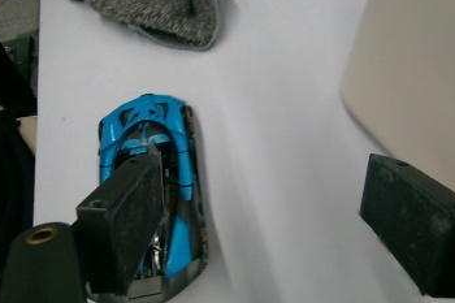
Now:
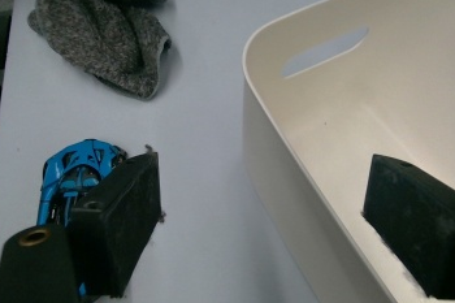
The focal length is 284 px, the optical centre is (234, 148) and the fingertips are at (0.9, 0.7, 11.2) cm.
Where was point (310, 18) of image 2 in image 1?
out of view
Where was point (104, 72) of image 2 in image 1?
[154, 17]
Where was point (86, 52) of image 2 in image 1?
out of view
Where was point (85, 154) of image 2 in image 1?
[145, 109]
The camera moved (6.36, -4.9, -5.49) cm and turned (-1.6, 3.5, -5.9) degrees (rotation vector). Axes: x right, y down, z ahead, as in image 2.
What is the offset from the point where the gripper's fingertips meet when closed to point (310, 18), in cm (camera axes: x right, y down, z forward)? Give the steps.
In image 1: out of view, so can't triangulate
Depth ≈ 18.8 cm
Right of the camera = (x - centre x) * depth / focal length = (310 - 234) * 18.8 / 284 = 5.0 cm
Down from the camera = (y - centre y) * depth / focal length = (18 - 148) * 18.8 / 284 = -8.6 cm
Offset = (right, down, depth) - fingertips = (5.0, -8.6, 18.8) - (0.9, 0.7, 11.2) = (4.1, -9.3, 7.6) cm
If I closed now, would that point be between the fingertips? no
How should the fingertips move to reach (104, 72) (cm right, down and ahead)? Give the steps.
In image 1: (154, 17)
Lens distortion: small
With the camera's turn undone = (154, 17) rotated by (1.6, -3.5, 5.9) degrees = (149, -4)
Parallax in y = -4 - 72 = -76 px
Pixels from centre = -4 - 148 = -152 px
Depth = (focal length * move down - pixels from centre * move ahead) / parallax = (284 * (-4.9) - (-152) * (-5.49)) / (-76) = (-1391.6 - 834.48) / (-76) = -2226.08 / (-76) = 29.3 cm
Right of the camera ≈ -13.5 cm
Down from the camera ≈ -7.9 cm
Offset = (right, down, depth) - fingertips = (-13.5, -7.9, 29.3) - (0.9, 0.7, 11.2) = (-14.4, -8.6, 18.1) cm
If I closed now, would that point be between the fingertips? no
